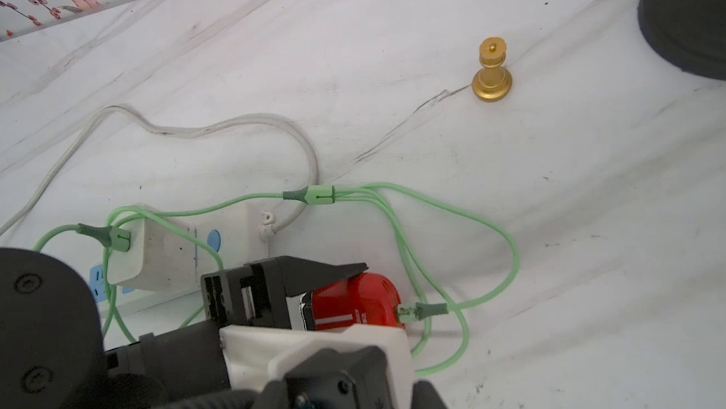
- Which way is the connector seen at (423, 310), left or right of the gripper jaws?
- Right
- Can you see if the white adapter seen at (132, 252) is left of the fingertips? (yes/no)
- Yes
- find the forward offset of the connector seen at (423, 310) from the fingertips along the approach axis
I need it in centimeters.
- About 14.0 cm
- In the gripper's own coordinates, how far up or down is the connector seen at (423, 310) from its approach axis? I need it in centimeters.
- 9.7 cm down
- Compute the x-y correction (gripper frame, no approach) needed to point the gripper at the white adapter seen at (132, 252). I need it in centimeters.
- 15.2 cm left, then 6.0 cm down
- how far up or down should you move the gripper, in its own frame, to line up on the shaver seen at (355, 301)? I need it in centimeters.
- 7.0 cm down
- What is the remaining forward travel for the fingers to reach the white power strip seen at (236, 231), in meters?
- About 0.199 m
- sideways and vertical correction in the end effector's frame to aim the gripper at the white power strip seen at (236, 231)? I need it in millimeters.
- 94 mm left, then 72 mm down
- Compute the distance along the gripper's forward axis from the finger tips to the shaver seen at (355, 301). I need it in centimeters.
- About 11.7 cm
